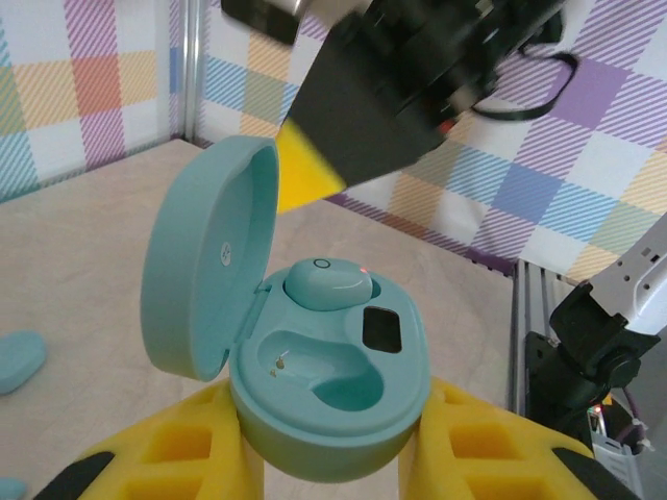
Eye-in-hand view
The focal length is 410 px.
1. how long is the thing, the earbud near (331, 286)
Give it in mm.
21 mm
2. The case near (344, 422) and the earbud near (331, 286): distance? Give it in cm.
3 cm
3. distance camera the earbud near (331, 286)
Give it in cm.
9 cm
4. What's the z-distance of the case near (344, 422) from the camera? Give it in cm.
6 cm
